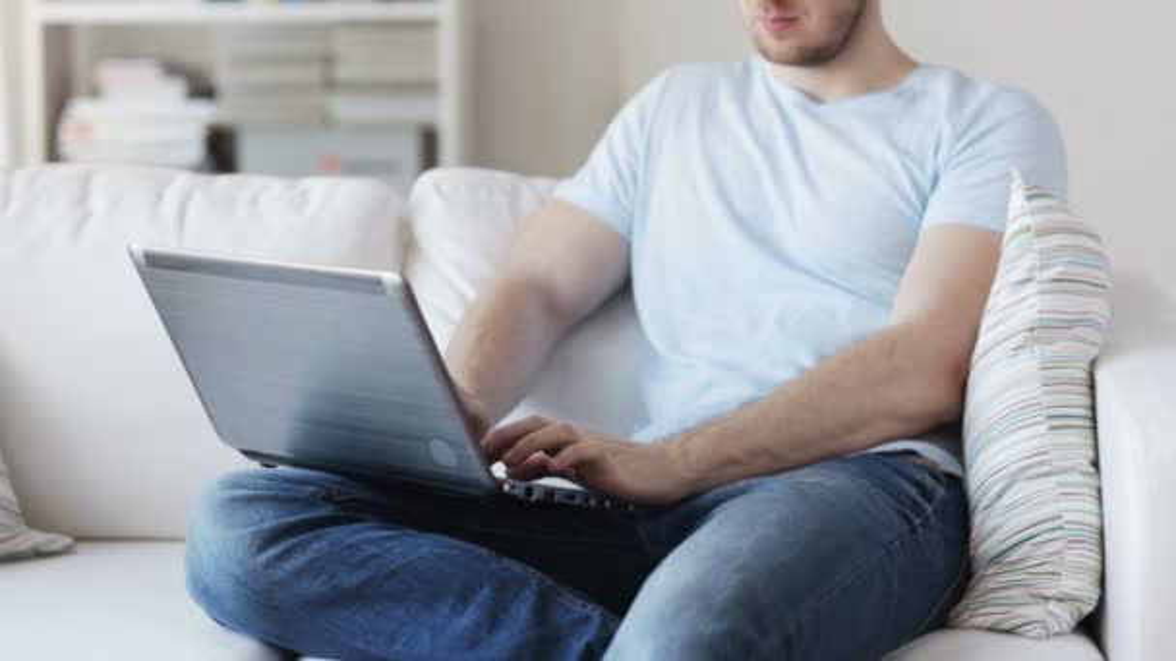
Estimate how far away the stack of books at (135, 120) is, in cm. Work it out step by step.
Edges: (59, 118), (215, 117)
Real size ≈ 24.1 cm
Apparent size = sqrt((215 - 59)^2 + (118 - 117)^2) = 156 px
Focal length ≈ 2730 px
Depth = focal length * real size / apparent size = 2730 * 24.1 / 156 = 421.8 cm
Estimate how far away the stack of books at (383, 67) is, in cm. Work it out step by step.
Edges: (330, 73), (439, 73)
Real size ≈ 16.8 cm
Apparent size = 439 - 330 = 109 px
Depth = focal length * real size / apparent size = 2730 * 16.8 / 109 = 420.8 cm
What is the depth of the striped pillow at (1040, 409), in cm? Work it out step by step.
Edges: (1052, 196), (1023, 637)
Real size ≈ 35.4 cm
Apparent size = sqrt((1052 - 1023)^2 + (637 - 196)^2) = 442 px
Depth = focal length * real size / apparent size = 2730 * 35.4 / 442 = 218.6 cm
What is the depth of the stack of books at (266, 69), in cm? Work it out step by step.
Edges: (214, 75), (332, 75)
Real size ≈ 18.2 cm
Apparent size = 332 - 214 = 118 px
Depth = focal length * real size / apparent size = 2730 * 18.2 / 118 = 421.1 cm
